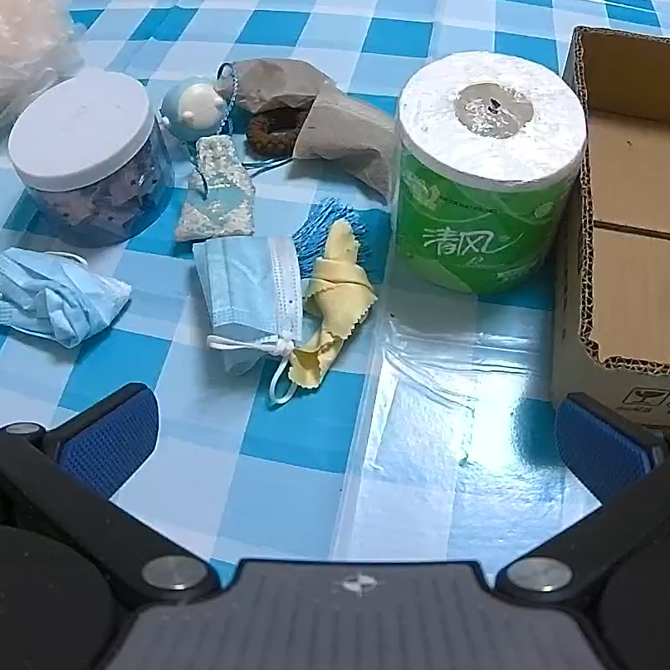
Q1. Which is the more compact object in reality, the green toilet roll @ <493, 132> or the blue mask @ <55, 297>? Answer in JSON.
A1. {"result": "blue mask"}

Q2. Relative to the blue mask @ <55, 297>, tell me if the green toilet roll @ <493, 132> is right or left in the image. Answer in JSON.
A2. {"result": "right"}

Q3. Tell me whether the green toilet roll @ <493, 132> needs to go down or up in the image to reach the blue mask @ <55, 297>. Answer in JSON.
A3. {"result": "down"}

